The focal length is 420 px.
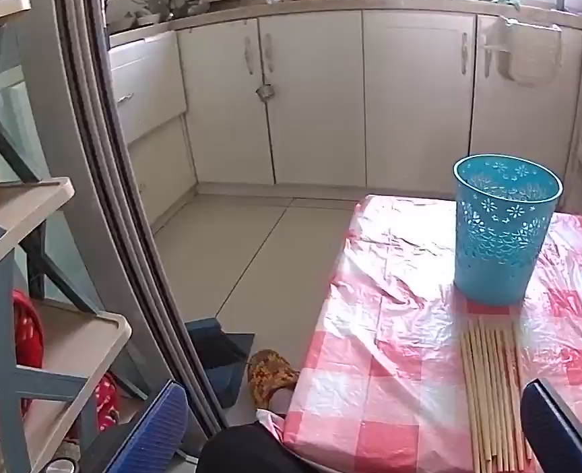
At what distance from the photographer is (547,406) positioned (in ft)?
0.263

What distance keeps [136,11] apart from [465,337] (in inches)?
82.43

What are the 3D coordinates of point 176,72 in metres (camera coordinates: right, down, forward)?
(-0.455, -0.632, 1.477)

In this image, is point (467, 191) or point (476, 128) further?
point (476, 128)

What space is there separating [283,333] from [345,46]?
93.7 cm

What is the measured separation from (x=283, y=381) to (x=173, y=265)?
2.418 ft

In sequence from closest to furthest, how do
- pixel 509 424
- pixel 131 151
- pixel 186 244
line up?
1. pixel 509 424
2. pixel 131 151
3. pixel 186 244

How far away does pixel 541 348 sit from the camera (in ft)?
1.285

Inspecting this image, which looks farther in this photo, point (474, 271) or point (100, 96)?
point (474, 271)

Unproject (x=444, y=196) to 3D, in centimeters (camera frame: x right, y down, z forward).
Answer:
(56.2, -15.4, 145.4)

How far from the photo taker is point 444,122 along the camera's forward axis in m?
1.303

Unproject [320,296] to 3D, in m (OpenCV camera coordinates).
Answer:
(0.085, 0.173, 1.180)

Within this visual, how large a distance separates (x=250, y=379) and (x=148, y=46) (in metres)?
1.134

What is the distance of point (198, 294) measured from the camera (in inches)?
49.50

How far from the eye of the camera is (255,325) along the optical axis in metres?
1.111

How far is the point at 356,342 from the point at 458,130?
1099mm

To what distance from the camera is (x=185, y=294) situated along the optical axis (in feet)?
4.153

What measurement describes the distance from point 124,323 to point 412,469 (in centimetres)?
31.3

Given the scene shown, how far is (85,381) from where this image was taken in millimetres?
335

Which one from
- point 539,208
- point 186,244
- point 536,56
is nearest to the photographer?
point 539,208

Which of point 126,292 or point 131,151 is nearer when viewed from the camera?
point 126,292

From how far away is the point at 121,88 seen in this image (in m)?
1.199

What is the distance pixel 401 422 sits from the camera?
1.134ft
